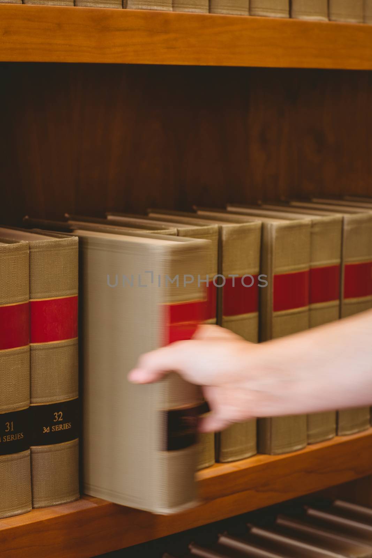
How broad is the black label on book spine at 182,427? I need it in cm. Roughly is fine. Something like 5 centimetres.
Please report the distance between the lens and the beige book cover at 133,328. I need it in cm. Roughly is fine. Approximately 116 centimetres.
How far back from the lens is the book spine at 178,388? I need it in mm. Somewhere near 1144 millimetres.
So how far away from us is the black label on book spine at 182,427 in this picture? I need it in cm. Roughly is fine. It's about 116 centimetres away.
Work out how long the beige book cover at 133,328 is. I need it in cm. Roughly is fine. About 26 centimetres.
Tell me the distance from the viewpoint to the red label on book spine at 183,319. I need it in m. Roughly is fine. Looks like 1.15 metres.
